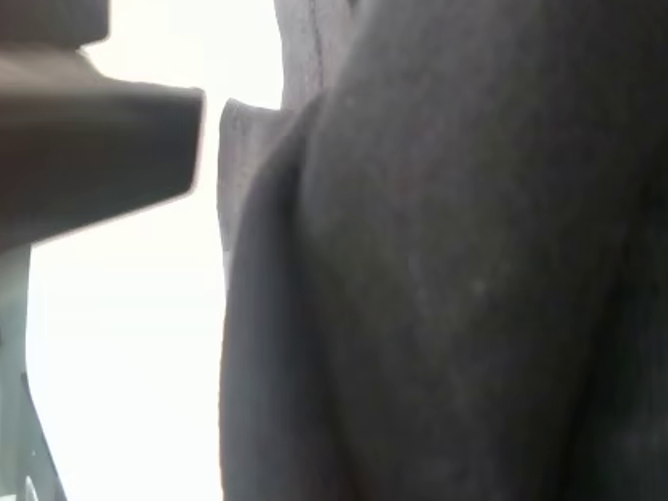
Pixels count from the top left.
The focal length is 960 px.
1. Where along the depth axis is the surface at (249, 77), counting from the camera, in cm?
28.9 centimeters
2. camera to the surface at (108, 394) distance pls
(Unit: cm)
45.2 centimeters
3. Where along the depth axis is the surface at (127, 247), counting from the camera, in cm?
40.8 centimeters
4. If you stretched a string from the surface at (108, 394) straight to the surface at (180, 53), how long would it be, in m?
0.185 meters
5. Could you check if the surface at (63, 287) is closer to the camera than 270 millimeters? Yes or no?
No
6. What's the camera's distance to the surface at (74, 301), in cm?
50.0 centimeters
